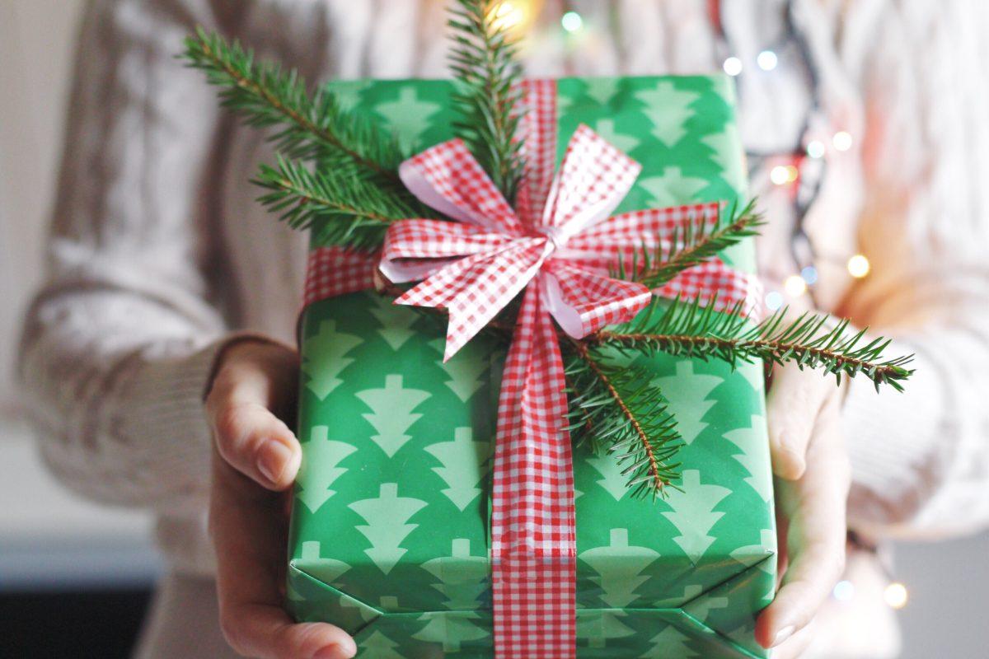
What is the longest measurement of the spruce sprig at <761, 341> (inches)? Leave out the unit.
4.3
The spruce sprig at <761, 341> — depth (inches)? Leave out the unit.
20.0
